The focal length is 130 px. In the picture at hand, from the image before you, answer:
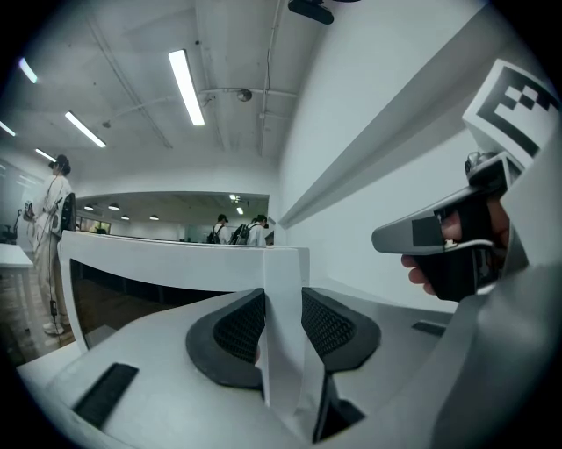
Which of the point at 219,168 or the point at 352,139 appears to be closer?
the point at 352,139

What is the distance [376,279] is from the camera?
550mm

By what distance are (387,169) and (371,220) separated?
26.9cm

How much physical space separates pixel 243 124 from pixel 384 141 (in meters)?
2.541

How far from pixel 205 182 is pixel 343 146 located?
292.4cm

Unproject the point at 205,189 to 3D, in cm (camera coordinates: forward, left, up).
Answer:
(262.8, 167.1, 74.0)

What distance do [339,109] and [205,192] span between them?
113.80 inches

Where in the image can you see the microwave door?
(175, 262)

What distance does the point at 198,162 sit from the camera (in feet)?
8.677

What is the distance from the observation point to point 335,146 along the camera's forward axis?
675 millimetres

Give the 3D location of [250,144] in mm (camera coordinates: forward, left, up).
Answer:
(2693, 712, 1794)

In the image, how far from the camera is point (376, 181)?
58.0 cm

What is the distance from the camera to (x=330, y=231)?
103.0 cm

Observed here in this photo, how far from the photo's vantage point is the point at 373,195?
23.74 inches

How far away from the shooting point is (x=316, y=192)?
3.859 ft

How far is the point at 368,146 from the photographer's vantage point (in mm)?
542

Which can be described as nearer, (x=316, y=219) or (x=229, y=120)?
(x=316, y=219)

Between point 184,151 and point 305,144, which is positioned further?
point 184,151
